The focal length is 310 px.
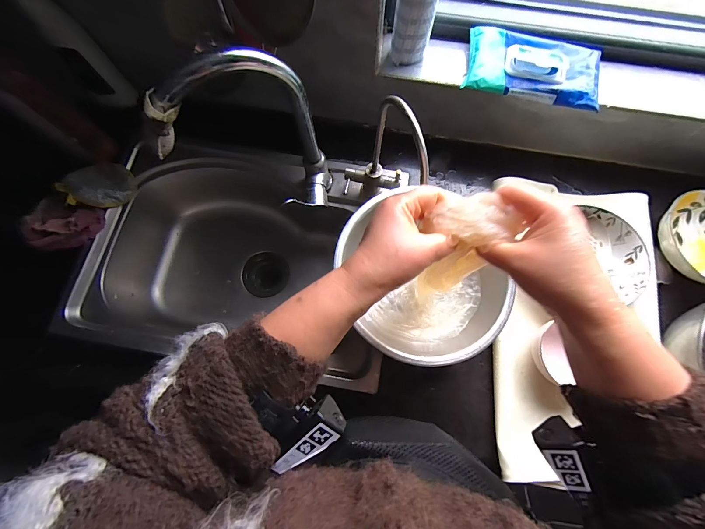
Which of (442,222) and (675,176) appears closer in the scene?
(442,222)

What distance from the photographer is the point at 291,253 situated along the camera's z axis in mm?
765

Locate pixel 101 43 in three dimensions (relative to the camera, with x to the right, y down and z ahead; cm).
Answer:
(-46.7, -41.1, 57.1)

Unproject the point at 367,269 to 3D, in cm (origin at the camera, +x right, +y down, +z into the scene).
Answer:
(1.2, 0.4, 23.9)

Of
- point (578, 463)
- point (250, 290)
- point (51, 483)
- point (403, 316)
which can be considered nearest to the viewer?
point (51, 483)

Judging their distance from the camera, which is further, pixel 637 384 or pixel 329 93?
pixel 329 93

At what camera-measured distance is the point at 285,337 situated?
0.751 feet

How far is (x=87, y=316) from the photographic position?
56.8 centimetres

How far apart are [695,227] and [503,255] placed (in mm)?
641

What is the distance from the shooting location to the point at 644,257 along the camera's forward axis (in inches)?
20.21

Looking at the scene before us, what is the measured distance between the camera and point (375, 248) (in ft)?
0.797

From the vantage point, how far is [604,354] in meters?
0.211

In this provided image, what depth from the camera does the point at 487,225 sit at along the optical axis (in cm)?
24.5

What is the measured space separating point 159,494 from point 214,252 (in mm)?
608

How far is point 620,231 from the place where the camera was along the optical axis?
530 millimetres

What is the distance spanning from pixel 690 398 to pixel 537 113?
0.527m

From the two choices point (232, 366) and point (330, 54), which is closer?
point (232, 366)

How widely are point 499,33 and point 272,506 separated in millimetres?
694

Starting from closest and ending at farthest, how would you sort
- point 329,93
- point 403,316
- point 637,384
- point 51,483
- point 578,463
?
point 51,483 < point 637,384 < point 578,463 < point 403,316 < point 329,93

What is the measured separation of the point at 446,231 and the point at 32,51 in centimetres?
74.6

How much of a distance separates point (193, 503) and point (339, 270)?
186 mm

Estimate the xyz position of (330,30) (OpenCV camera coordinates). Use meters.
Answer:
(-0.039, -0.404, 0.532)

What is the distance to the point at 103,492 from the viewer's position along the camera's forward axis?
175mm
